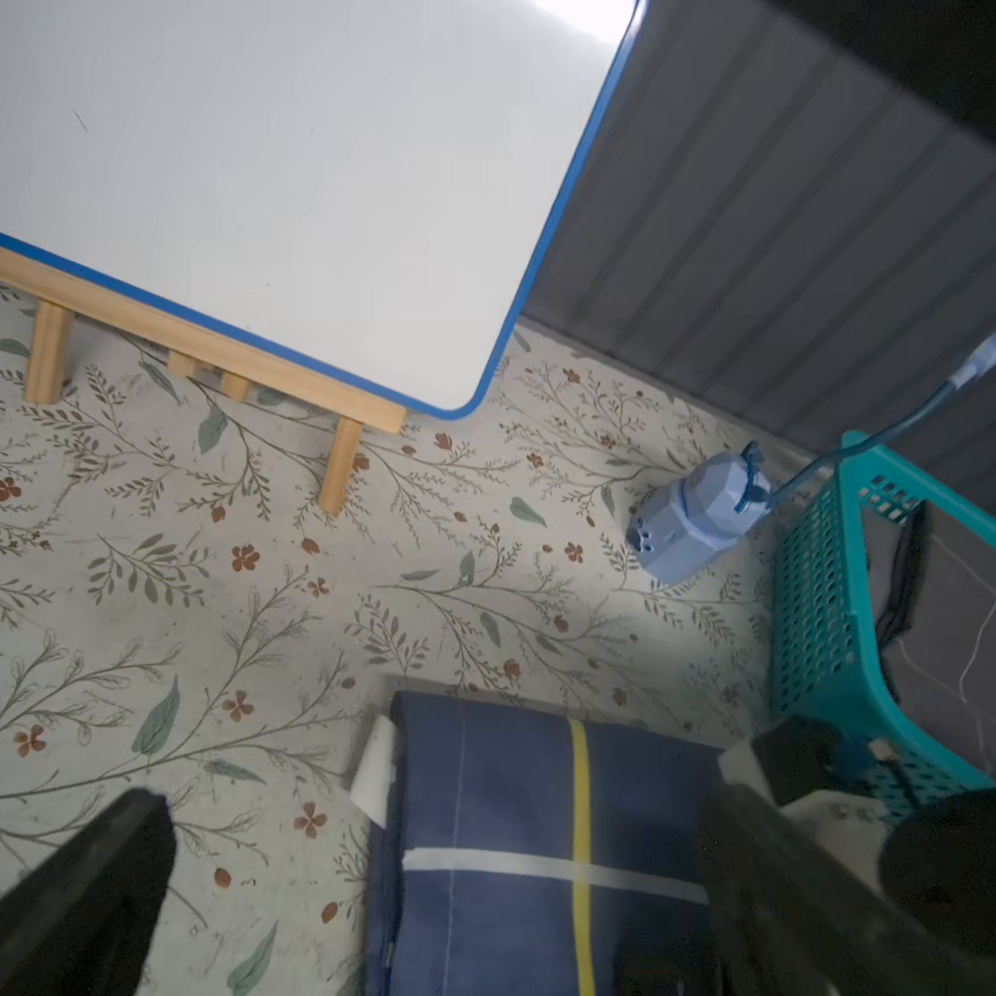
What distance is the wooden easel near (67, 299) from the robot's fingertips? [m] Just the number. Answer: 0.299
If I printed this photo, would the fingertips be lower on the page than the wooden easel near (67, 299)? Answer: yes
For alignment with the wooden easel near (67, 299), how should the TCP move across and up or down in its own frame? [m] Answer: 0.183 to the left, then 0.043 up
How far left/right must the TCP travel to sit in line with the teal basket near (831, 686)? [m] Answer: 0.248 to the right
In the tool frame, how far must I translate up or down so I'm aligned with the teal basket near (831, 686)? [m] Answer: 0.165 down
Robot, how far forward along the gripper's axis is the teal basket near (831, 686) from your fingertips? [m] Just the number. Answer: 0.193
